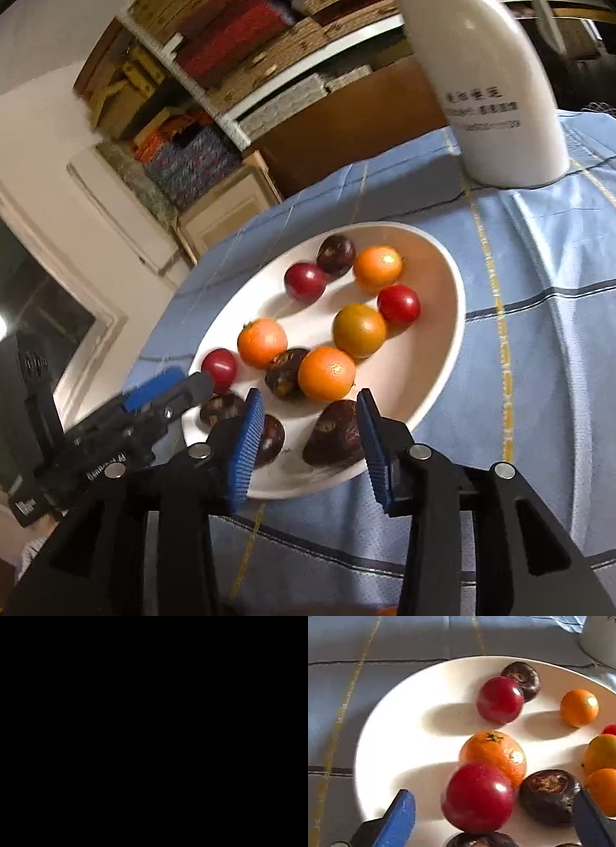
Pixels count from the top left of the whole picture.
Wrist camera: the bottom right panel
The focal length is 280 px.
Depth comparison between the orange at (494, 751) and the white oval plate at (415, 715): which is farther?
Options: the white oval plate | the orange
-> the white oval plate
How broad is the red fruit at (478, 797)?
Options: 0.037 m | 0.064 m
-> 0.037 m
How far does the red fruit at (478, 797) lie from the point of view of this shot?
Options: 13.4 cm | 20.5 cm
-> 13.4 cm
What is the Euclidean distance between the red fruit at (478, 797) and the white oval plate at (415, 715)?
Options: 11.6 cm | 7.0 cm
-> 11.6 cm
